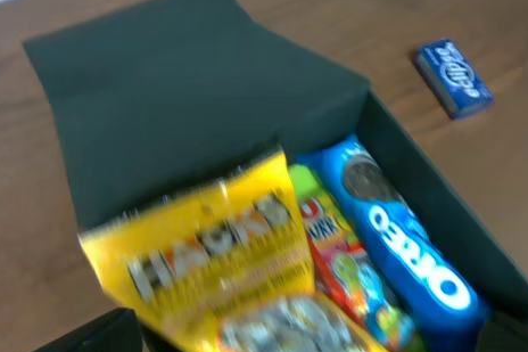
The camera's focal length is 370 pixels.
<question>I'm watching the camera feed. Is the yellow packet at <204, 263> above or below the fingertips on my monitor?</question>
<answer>Above</answer>
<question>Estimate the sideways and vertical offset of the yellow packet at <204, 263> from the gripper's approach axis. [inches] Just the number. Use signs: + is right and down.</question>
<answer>-2.0, 1.6</answer>
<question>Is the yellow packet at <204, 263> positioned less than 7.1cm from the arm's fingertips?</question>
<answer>No</answer>
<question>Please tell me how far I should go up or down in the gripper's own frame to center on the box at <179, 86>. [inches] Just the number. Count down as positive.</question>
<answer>-1.0</answer>
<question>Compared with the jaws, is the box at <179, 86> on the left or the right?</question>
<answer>left</answer>
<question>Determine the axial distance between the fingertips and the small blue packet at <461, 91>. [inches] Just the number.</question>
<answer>10.9</answer>
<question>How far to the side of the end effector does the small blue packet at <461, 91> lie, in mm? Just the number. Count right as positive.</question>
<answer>142</answer>
